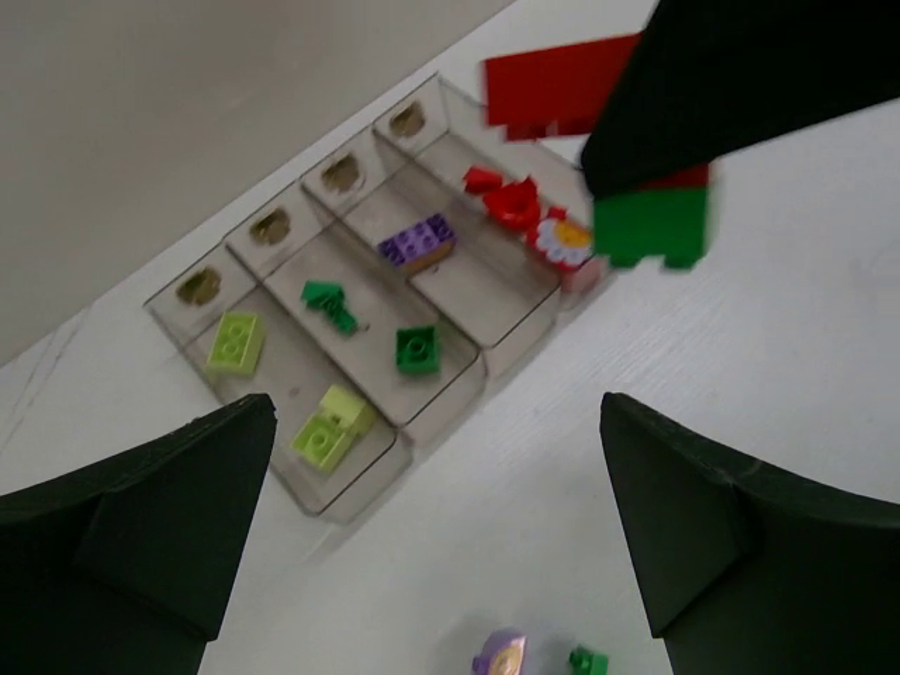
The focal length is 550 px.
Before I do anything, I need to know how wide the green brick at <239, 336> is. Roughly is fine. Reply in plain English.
Maybe 4 centimetres.

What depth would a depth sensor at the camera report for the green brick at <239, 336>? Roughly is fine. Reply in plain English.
45 centimetres, roughly.

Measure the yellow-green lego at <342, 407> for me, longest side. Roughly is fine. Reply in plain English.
Estimated 4 centimetres.

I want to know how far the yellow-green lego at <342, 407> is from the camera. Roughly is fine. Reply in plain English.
40 centimetres from the camera.

